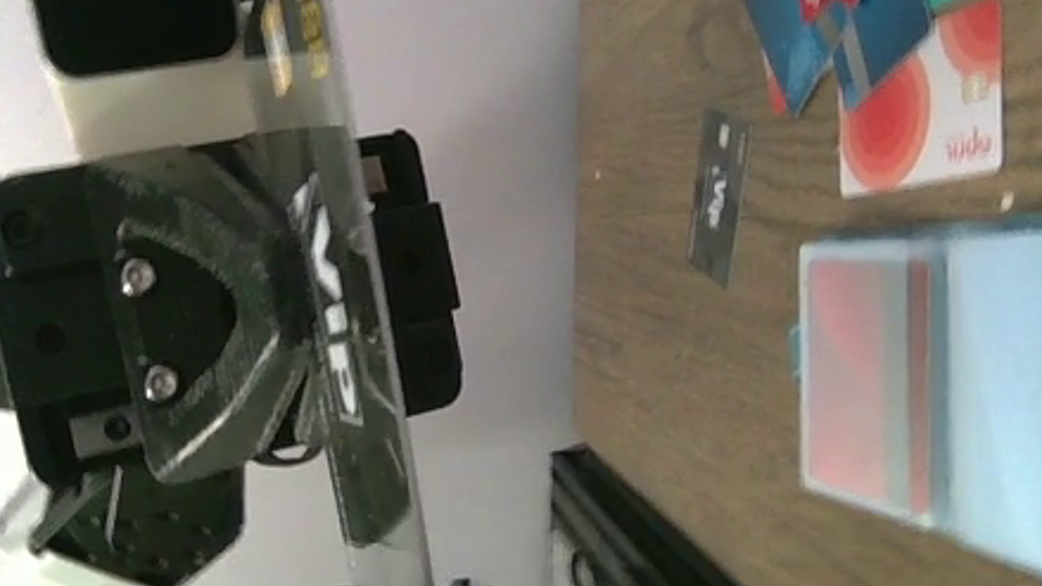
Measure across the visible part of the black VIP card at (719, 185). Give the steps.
Actual size ≈ 8.3 cm
Opposite edges: (708, 274), (728, 116)
Size in pixels = √((728 - 708)² + (274 - 116)²) = 159 px
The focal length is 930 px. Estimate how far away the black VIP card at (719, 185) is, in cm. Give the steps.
Distance from the camera = focal length · actual size / size in pixels = 930 · 8.3 / 159 = 48.5 cm
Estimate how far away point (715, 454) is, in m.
0.490
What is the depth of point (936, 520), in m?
0.302
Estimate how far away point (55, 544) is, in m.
0.331
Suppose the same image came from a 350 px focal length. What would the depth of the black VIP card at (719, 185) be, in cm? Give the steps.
Distance from the camera = focal length · actual size / size in pixels = 350 · 8.3 / 159 = 18.3 cm
